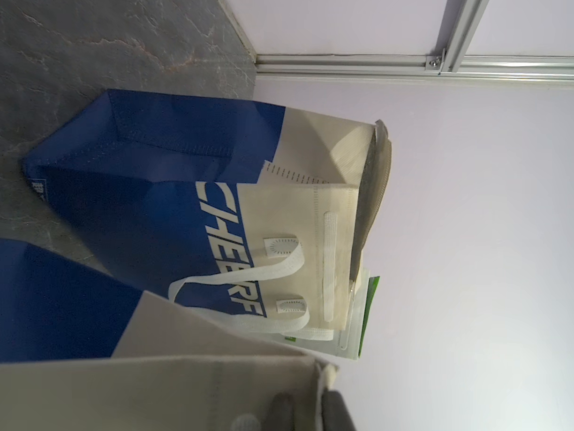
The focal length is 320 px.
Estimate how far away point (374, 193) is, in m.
0.248
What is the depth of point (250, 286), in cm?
28.5
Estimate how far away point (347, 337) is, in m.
0.426
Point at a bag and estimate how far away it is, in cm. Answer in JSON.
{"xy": [220, 198], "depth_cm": 22.0}
